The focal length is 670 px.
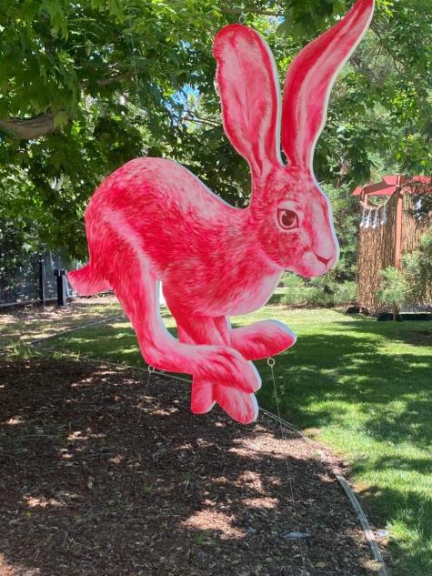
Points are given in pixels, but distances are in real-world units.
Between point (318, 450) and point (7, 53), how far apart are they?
4.51 metres

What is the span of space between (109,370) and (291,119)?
659cm

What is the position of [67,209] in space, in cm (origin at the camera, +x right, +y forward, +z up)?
(-160, 724, 83)

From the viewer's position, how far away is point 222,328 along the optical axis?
9.05ft

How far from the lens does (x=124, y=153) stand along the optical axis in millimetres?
5702

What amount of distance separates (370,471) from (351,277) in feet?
37.4

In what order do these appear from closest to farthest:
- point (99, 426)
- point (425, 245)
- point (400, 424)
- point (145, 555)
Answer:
point (145, 555) < point (99, 426) < point (400, 424) < point (425, 245)

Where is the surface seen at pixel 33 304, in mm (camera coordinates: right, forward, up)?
(-4873, 17714, -443)

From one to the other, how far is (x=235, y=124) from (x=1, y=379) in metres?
6.25

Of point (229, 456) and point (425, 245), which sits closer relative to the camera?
point (229, 456)

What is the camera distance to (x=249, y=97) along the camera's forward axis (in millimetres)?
2474

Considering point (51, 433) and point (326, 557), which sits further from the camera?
point (51, 433)

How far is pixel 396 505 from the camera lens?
5204 mm

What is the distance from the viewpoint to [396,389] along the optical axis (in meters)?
9.11

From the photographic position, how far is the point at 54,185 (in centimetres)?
850

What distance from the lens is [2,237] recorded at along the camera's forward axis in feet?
54.7

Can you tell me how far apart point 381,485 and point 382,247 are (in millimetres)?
9216

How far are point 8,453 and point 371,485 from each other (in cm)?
310

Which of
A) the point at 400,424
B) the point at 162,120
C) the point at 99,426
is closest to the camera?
the point at 162,120

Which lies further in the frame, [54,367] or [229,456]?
[54,367]

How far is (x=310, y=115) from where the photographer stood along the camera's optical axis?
2.45 m

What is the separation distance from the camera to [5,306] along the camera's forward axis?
654 inches

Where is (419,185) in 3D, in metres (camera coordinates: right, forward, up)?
(3.43, 11.57, 1.72)
